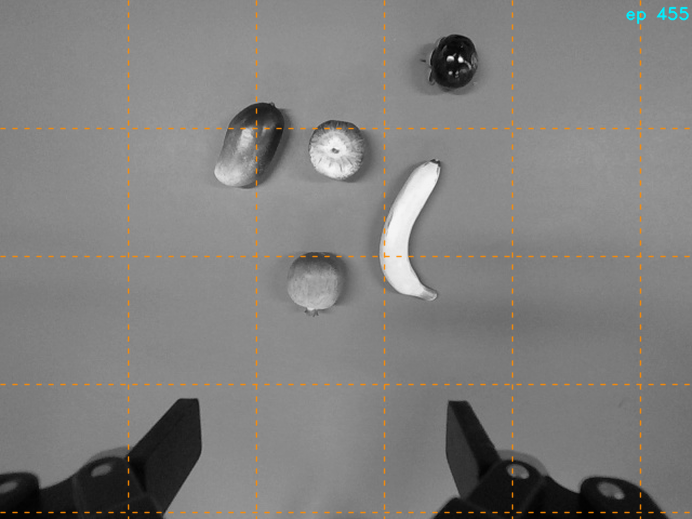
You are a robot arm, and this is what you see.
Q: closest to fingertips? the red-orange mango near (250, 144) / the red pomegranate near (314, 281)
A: I'd say the red pomegranate.
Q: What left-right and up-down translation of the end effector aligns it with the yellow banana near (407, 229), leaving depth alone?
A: The move is 8.7 cm right and 7.3 cm up.
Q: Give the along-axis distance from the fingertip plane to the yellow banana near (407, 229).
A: Still 40.1 cm.
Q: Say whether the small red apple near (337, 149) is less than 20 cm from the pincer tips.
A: no
